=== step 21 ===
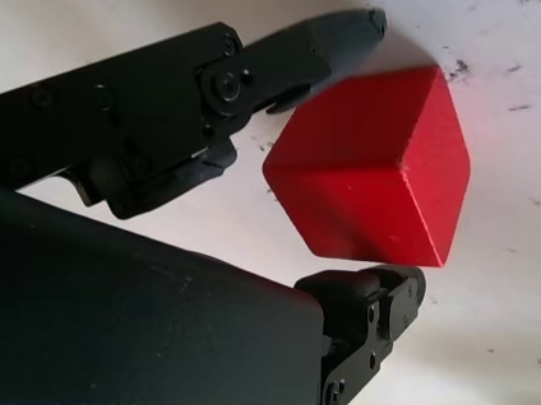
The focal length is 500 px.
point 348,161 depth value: 14.3cm.
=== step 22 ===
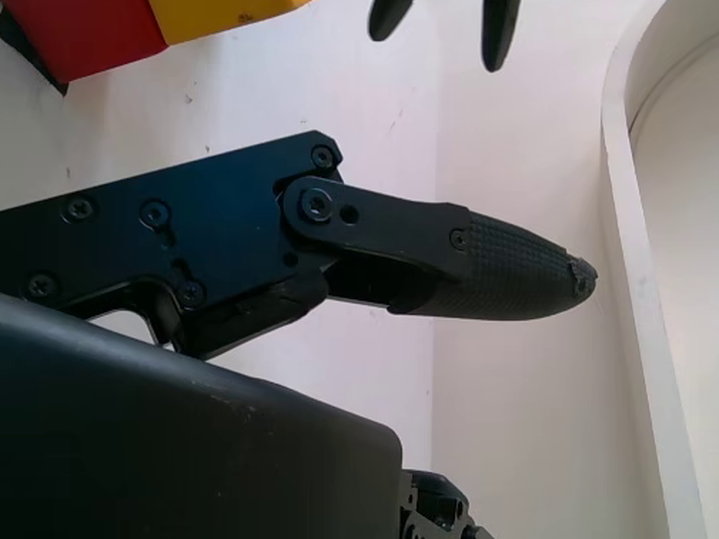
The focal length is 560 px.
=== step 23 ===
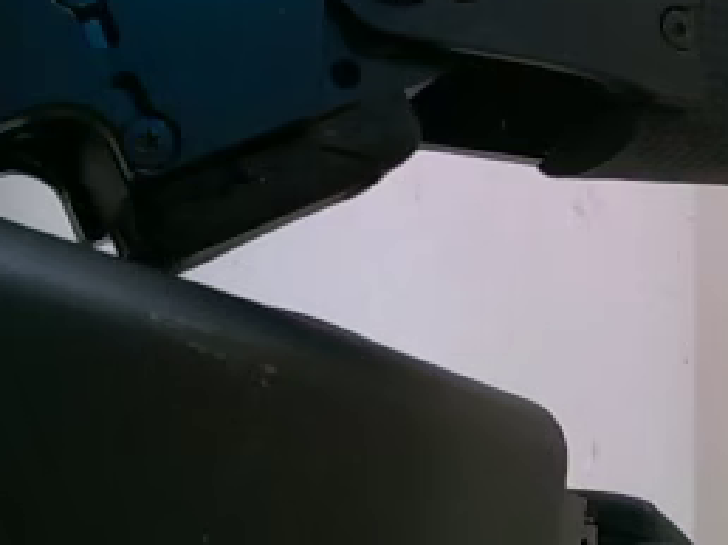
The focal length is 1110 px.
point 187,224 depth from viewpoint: 9.0cm.
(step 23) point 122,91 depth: 8.5cm.
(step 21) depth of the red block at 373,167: 13.7cm.
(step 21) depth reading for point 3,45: 25.6cm.
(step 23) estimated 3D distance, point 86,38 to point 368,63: 2.2cm.
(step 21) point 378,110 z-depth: 15.4cm.
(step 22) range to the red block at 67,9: 17.6cm.
